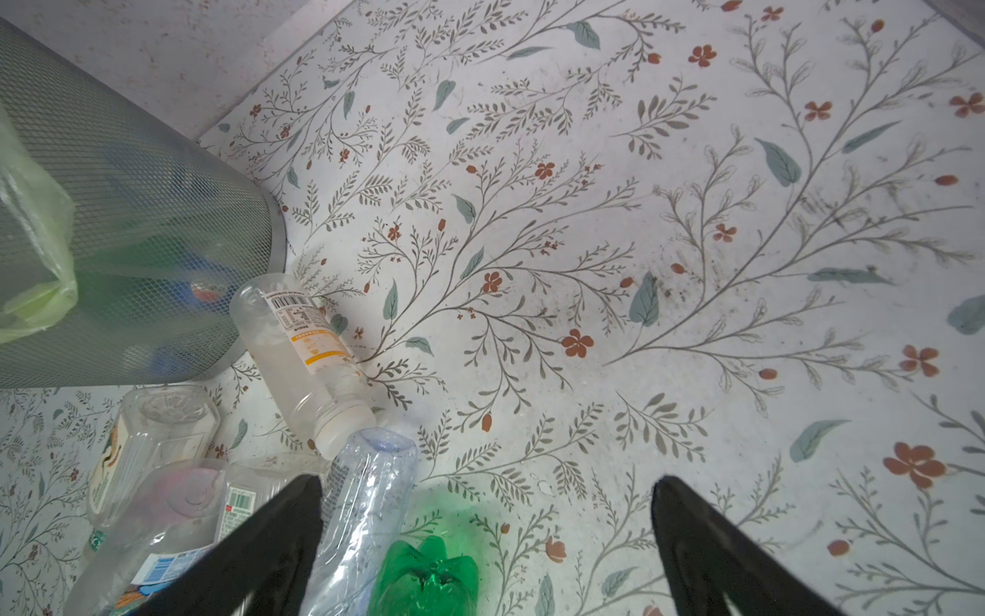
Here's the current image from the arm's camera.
Prompt: If you read the image row by row starting at the bottom edge, which of the white-capped bottle near (302, 358) or the green bottle near (426, 582) comes up first?
Response: The green bottle

Prompt: Would a gripper starting at the right edge of the image have more or less risk of hitting the white-capped bottle near (302, 358) than one at the left edge?
Response: Less

